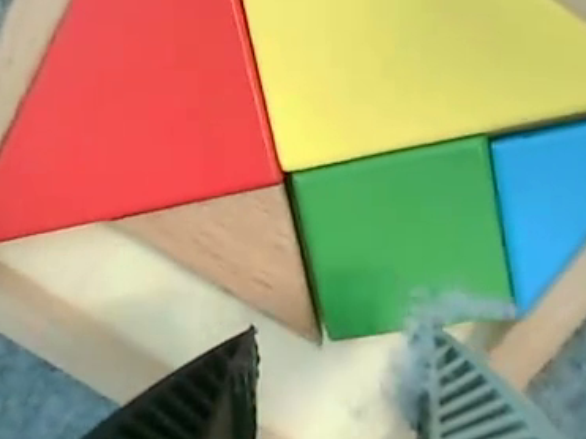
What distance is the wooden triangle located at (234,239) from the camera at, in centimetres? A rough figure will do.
That's 14 cm.
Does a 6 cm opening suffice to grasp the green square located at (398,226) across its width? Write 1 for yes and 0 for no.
1
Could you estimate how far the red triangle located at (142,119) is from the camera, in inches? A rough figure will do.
Depth: 5 in.
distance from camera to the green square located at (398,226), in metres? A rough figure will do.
Roughly 0.13 m.
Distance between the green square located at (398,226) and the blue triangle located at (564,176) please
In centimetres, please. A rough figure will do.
Around 3 cm.
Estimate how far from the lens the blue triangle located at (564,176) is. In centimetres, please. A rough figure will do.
13 cm or so.
